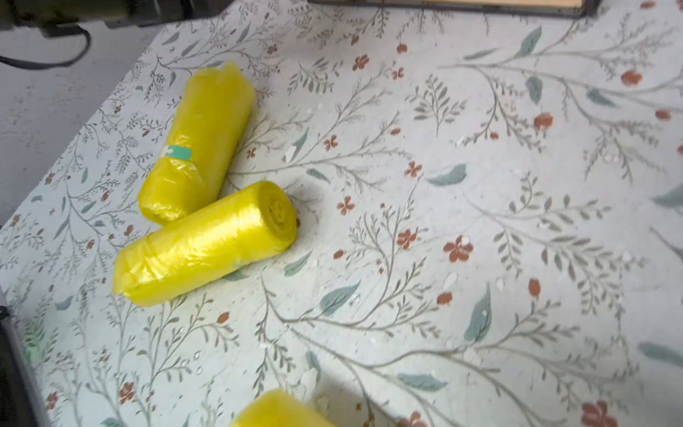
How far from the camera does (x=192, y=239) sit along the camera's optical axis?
275 mm

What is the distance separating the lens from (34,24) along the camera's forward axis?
0.768 feet

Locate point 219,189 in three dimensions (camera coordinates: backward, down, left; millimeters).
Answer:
(-348, -18, 103)

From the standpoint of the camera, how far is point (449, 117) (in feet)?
0.87

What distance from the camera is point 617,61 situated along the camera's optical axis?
216 mm

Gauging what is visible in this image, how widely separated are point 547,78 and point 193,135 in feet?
0.90

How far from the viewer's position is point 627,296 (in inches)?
6.21

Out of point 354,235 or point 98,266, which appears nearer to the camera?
point 354,235

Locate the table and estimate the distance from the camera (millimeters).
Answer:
[617,212], 177 millimeters

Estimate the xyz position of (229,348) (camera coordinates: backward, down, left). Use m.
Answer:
(-0.272, 0.090, 0.077)

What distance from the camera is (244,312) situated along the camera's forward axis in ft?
0.92

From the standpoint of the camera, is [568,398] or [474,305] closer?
[568,398]

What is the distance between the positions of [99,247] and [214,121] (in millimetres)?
190

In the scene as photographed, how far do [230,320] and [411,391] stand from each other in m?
0.15

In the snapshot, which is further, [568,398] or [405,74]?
[405,74]

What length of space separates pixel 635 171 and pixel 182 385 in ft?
1.04

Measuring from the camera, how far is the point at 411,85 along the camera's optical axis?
29.8 cm

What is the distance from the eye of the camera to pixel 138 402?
0.958ft
